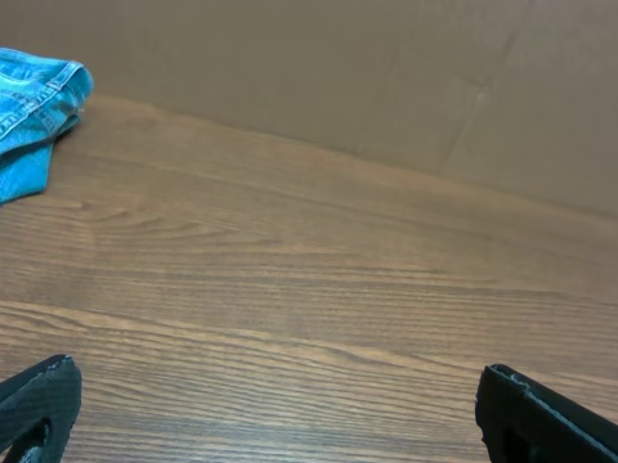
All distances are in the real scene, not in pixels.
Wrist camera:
Q1. Give me the direct distance from pixel (278,148) to pixel (473,297). A rough figure will do. Spell it out.
A1. Twelve inches.

Q2. What's the difference between how far pixel (137,93) is and how far pixel (13,57) is from the camera? A rough figure will do. Spell it out.
A2. Six inches.

Q3. Judging from the image, how far is pixel (137,93) from pixel (286,398)? A rough figure will do. Spell it out.
A3. Eighteen inches.

Q4. Measure pixel (13,57) to pixel (129,439), straight line. A rough figure will do. Spell it out.
A4. Sixteen inches.

Q5. nearer the camera? pixel (129,439) or pixel (473,297)
A5. Pixel (129,439).

Q6. Relative to pixel (591,332), how far back does pixel (278,148) sit? A rough figure will do. Spell it out.
A6. Five inches.

Q7. Tell me how far into the scene pixel (286,398) sits, measured from the camera. A rough figure will do. Spell it out.
A7. Eleven inches.

